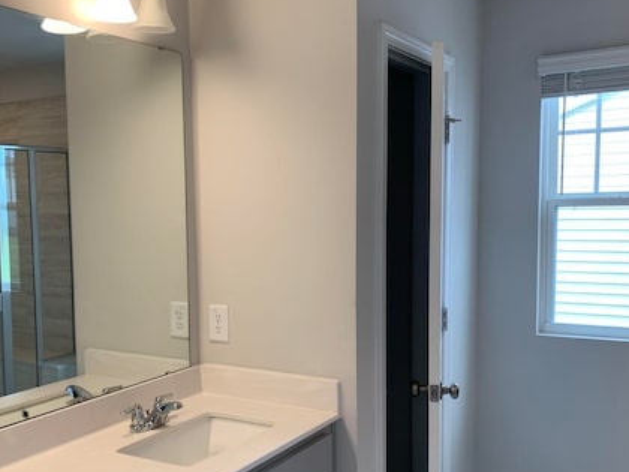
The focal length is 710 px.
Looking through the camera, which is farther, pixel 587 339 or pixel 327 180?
pixel 587 339

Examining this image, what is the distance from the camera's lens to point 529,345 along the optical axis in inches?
128

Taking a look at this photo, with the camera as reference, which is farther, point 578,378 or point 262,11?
point 578,378

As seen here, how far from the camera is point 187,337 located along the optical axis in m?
2.37

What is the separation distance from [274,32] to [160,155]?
1.74 ft

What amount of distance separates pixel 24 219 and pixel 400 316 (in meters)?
1.75

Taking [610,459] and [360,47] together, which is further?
[610,459]

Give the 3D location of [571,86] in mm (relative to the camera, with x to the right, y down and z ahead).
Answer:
(1072, -625, 3136)

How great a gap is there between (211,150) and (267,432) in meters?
0.94

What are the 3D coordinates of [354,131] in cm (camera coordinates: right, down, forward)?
(11, -31, 212)

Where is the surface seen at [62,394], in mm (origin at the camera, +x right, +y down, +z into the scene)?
(-713, 448, 1933)

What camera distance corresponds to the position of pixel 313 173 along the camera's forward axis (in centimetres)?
218

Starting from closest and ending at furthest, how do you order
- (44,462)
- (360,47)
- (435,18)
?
(44,462), (360,47), (435,18)

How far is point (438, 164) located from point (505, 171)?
1.16 metres

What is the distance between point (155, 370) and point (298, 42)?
3.69 ft

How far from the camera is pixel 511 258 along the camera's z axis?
10.7 ft

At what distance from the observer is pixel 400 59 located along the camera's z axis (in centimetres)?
251

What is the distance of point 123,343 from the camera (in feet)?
7.22

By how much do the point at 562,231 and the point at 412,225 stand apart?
0.70m

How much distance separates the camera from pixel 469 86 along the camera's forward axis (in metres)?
3.15

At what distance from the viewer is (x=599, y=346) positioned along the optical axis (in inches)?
122

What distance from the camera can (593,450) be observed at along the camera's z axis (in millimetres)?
3129

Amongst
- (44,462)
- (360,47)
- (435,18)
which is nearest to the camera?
(44,462)
